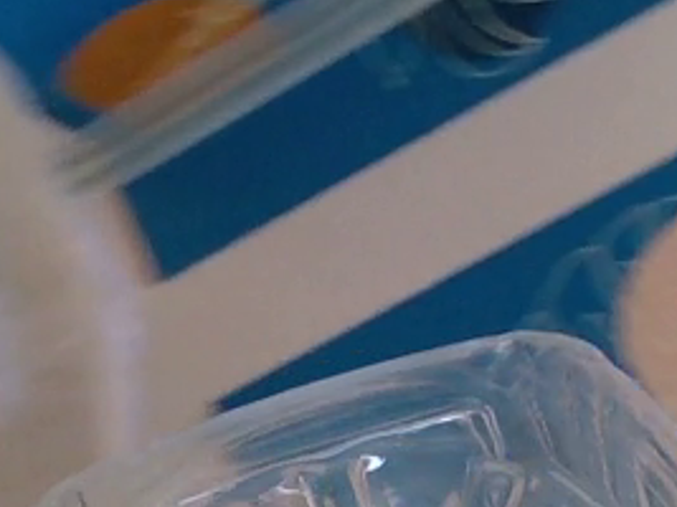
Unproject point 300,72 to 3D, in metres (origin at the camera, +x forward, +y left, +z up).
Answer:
(0.854, 0.029, 0.149)

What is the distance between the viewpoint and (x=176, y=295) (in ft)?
2.810

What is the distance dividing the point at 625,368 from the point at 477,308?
12.4 cm

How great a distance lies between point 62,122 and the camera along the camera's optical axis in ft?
2.770

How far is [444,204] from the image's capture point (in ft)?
2.636

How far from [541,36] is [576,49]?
3.1cm

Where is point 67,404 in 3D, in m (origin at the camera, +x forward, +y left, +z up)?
(0.286, 0.076, -0.043)

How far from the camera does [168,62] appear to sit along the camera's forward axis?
0.833 m

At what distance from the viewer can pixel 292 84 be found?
85.8cm

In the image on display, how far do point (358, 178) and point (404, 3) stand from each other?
5.79 inches

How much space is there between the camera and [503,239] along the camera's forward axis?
78.4 cm

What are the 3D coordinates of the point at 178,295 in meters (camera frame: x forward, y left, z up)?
(0.856, 0.132, -0.037)

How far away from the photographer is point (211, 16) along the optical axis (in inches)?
31.55

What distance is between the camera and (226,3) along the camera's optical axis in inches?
31.33

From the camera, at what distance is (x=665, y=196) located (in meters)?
0.753

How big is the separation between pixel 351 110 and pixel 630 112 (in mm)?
226

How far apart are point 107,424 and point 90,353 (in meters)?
0.027
